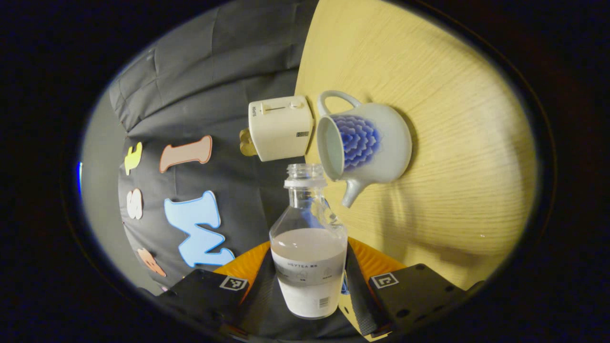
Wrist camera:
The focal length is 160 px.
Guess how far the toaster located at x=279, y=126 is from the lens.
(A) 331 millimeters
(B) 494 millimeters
A
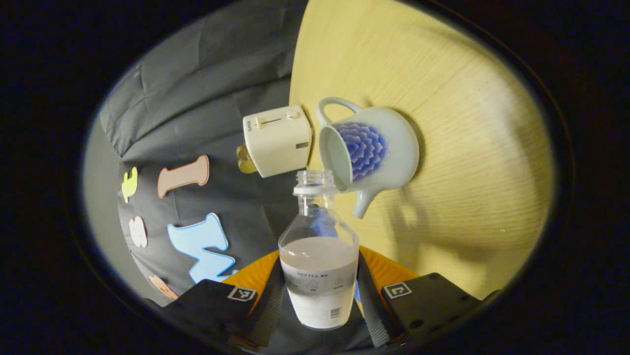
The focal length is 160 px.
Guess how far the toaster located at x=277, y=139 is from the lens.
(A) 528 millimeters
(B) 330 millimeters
B
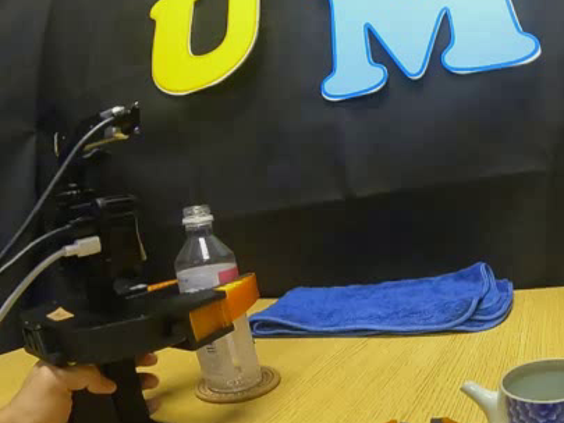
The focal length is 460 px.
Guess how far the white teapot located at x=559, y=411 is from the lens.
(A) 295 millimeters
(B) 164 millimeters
B
